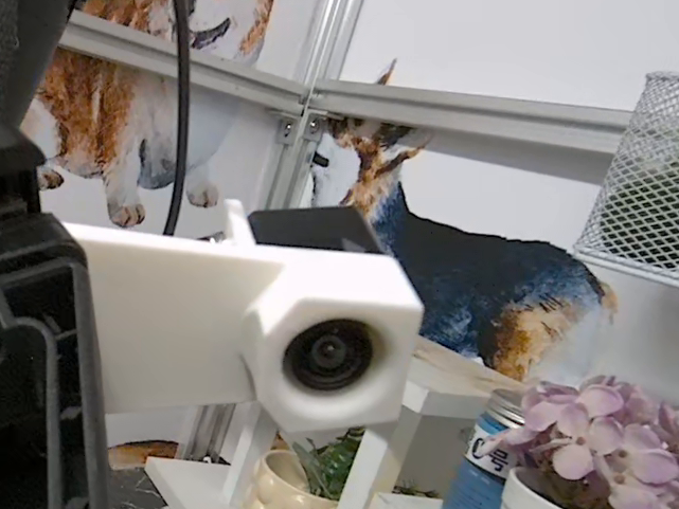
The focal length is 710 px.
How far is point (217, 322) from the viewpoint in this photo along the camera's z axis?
196 mm

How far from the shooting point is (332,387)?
7.96 inches

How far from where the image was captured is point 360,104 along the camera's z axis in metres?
0.84

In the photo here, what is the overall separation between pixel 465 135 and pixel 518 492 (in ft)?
1.37

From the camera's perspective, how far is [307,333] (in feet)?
0.65

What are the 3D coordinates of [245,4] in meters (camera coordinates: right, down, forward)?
(-0.106, -0.248, 0.825)

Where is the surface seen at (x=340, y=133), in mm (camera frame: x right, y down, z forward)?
(-9, -123, 885)

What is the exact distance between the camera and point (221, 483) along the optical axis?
2.580ft

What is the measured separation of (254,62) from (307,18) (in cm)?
7.8

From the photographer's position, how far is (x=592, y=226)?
56.5 centimetres

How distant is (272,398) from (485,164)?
595 millimetres

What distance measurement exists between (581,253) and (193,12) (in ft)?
1.43

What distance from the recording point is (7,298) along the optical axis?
5.46 inches

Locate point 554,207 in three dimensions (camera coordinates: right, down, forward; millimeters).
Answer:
(160, -30, 721)

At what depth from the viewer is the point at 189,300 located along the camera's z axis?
19.1 cm

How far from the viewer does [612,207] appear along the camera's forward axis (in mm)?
556

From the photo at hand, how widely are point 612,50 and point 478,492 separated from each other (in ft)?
1.24
